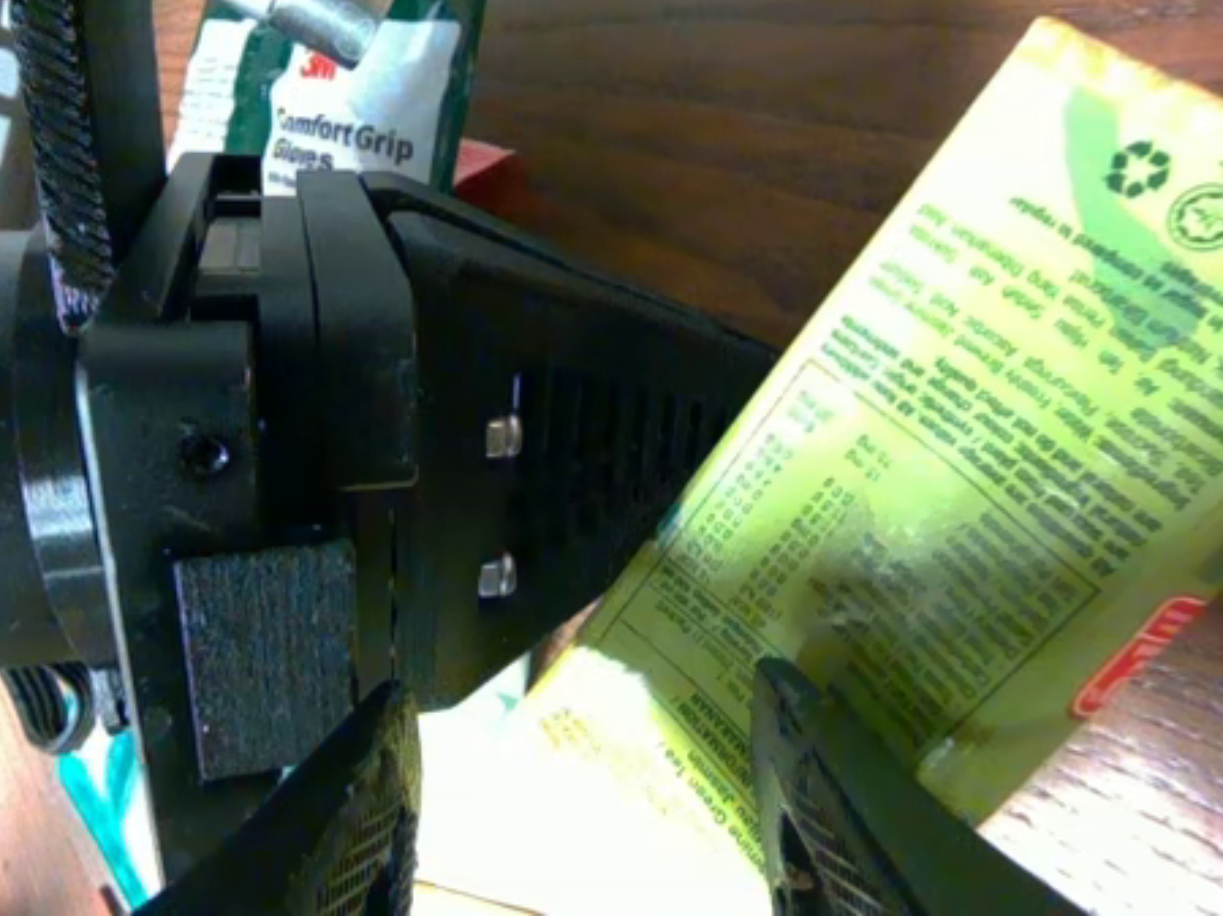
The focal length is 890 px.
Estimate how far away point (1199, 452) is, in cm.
7.9
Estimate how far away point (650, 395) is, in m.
0.122
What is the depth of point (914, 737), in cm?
9.2
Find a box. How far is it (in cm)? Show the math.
Pixel: (1028, 376)
Endpoints: (819, 311), (1204, 603)
Span in the image = √((1204 − 819)² + (603 − 311)²) = 483 px
Physical span ≈ 4.7 cm
Depth = focal length × physical span / span in the image = 890 × 4.7 / 483 = 8.7 cm
